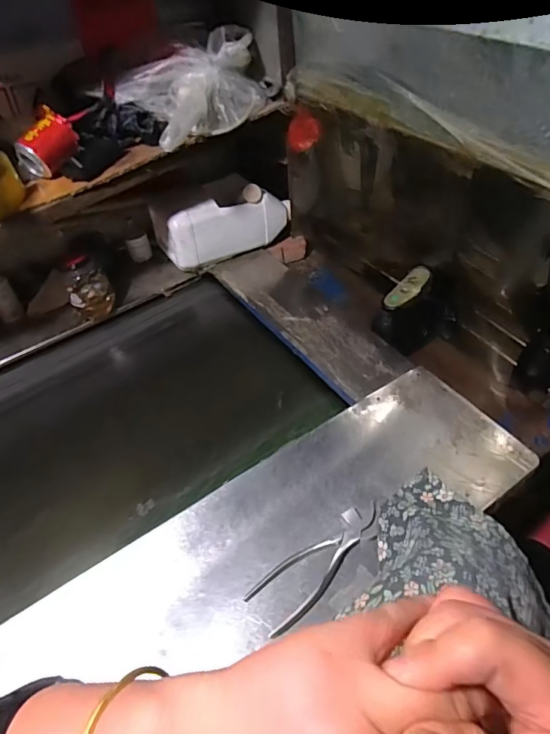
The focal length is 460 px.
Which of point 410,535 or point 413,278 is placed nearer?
point 410,535

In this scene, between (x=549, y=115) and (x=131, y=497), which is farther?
(x=131, y=497)

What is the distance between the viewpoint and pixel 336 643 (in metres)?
0.184

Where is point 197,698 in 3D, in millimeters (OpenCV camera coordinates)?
(-33, 141, 197)

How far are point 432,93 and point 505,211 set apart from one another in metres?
0.311

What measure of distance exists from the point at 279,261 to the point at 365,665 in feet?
3.076

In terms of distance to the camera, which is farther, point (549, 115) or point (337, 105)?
point (337, 105)

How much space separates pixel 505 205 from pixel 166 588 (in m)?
0.824

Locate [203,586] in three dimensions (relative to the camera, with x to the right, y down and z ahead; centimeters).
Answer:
(-8.4, 26.0, 54.7)

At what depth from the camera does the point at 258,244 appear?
102.0 centimetres

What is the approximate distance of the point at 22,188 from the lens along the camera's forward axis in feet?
2.422

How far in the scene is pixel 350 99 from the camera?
745 mm

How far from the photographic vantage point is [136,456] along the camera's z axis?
73.2 cm

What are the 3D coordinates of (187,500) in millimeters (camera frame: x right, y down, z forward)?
(-123, 188, 651)

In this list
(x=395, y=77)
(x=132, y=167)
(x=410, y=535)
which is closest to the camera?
(x=410, y=535)

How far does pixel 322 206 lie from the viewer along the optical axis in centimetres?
105.2

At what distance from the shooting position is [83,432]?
0.756 m

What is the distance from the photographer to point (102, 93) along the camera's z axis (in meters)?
0.755

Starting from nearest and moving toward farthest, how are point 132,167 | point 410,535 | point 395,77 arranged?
point 410,535 < point 395,77 < point 132,167

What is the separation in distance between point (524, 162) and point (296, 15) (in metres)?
0.466

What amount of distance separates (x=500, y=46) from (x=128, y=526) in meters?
0.747

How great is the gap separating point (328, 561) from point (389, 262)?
73.6 centimetres

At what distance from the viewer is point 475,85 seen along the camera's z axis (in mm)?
559
